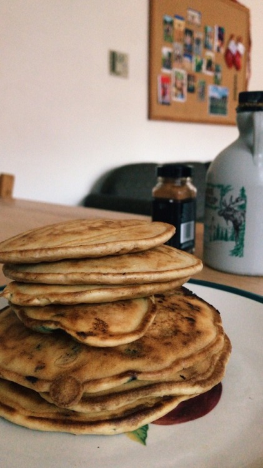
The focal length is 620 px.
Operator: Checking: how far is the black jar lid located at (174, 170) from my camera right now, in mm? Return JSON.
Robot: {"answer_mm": 659}
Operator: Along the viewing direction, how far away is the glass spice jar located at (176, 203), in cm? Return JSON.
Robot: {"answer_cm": 65.9}
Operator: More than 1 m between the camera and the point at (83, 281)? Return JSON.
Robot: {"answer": false}
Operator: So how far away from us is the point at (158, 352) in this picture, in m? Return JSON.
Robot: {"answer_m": 0.452}
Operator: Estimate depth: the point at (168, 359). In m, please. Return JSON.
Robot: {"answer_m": 0.449}
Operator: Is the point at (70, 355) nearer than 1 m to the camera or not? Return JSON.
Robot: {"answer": true}
